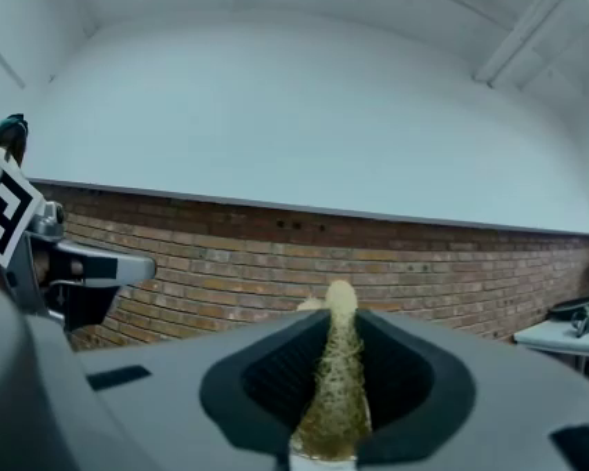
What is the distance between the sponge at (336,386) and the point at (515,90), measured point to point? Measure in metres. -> 2.835 metres
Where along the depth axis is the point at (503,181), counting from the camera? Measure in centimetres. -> 86.7 centimetres
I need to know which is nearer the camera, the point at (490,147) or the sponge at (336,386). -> The sponge at (336,386)
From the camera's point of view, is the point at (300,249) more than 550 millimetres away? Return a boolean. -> True
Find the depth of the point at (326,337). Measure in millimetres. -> 110 millimetres
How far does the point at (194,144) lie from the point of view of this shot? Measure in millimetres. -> 904 millimetres
